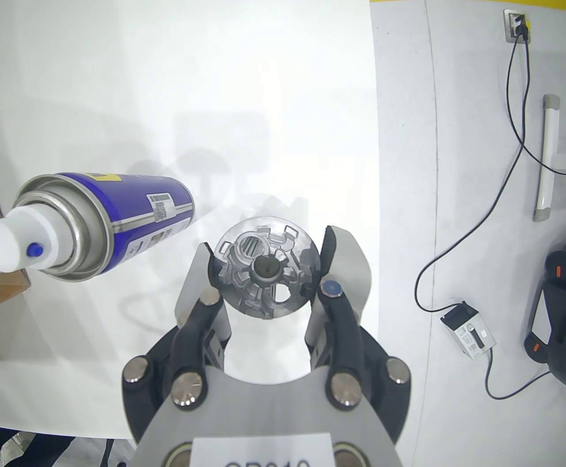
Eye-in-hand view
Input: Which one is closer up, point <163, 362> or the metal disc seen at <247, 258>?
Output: Comparing point <163, 362> with the metal disc seen at <247, 258>, the nearer to the camera is point <163, 362>.
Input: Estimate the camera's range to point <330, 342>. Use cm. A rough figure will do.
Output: Relative to the camera, point <330, 342> sits at a depth of 7 cm.
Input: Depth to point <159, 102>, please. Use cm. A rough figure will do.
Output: The camera depth at point <159, 102> is 15 cm.
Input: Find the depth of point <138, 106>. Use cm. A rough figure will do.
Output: Seen from the camera, point <138, 106> lies at a depth of 15 cm.
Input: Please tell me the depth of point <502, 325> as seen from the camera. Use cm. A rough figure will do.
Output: The range from the camera to point <502, 325> is 88 cm.
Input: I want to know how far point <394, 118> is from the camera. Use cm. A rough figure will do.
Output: Point <394, 118> lies at roughly 68 cm from the camera.
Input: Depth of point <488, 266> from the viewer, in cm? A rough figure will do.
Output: The camera depth at point <488, 266> is 81 cm.
